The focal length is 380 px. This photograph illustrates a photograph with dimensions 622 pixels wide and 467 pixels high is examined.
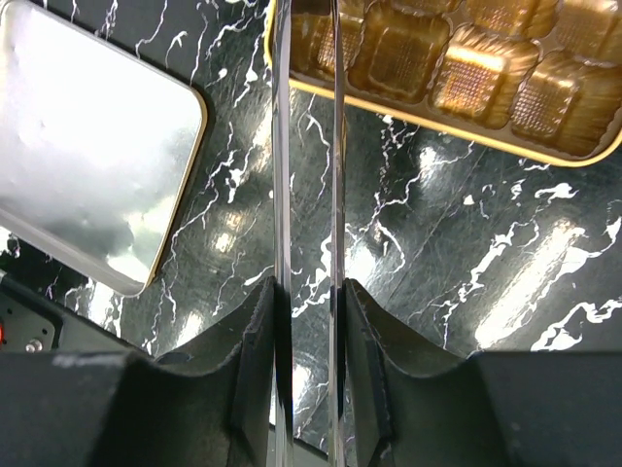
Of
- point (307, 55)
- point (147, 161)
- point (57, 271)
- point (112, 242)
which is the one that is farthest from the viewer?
point (57, 271)

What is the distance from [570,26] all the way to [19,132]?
1.303 feet

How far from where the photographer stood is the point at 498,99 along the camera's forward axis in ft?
0.73

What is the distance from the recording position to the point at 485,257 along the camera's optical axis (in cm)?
26.1

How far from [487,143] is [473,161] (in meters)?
0.06

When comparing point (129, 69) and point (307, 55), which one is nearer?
point (307, 55)

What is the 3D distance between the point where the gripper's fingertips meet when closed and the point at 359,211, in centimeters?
13.1

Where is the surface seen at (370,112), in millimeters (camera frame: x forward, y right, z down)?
(249, 37, -82)

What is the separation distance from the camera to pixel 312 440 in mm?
343

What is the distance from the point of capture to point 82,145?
0.30 meters

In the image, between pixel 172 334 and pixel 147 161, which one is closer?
pixel 147 161

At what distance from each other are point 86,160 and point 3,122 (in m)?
0.08

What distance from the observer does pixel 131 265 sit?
32.6cm

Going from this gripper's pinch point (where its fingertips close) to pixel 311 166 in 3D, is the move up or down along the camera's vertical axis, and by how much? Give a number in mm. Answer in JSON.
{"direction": "up", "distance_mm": 69}

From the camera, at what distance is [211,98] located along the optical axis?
268 millimetres

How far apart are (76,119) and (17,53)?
0.210 ft

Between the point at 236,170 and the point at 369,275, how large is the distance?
12.5 cm

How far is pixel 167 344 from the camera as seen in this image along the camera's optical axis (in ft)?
1.13

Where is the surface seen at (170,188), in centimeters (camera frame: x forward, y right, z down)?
(29.5, -11.2, -3.8)

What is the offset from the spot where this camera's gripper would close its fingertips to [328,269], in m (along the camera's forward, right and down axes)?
(0.139, 0.012, 0.004)

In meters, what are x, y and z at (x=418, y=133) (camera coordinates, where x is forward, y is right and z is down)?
(0.247, 0.067, -0.067)

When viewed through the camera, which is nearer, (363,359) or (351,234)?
(363,359)

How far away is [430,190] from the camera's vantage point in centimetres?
25.6

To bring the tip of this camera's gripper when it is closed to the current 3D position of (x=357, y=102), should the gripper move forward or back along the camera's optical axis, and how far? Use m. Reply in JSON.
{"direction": "forward", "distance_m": 0.049}

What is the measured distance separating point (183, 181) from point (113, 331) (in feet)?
0.56

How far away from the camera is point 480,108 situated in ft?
0.74

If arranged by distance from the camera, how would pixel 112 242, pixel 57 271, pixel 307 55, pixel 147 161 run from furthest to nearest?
pixel 57 271 → pixel 112 242 → pixel 147 161 → pixel 307 55
